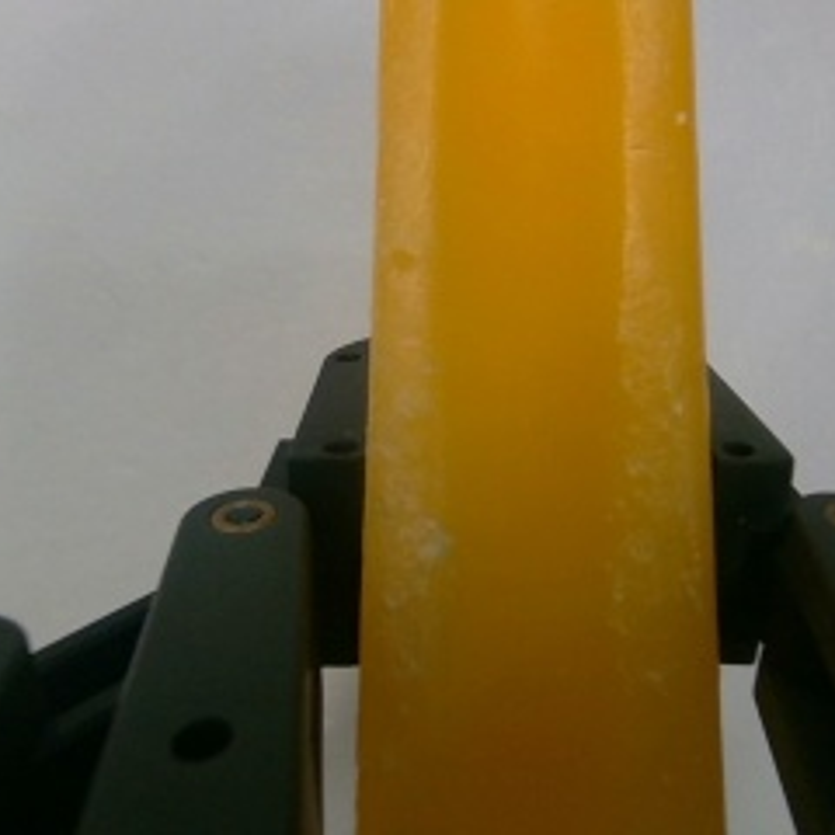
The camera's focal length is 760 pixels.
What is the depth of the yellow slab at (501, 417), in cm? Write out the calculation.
Actual size ≈ 3.3 cm
Opposite edges: (370, 417), (704, 417)
Apparent size = 704 - 370 = 334 px
Depth = focal length · actual size / apparent size = 760 · 3.3 / 334 = 7.5 cm
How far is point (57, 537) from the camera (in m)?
0.151
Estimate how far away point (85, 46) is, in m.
0.172
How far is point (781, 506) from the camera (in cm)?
8.1
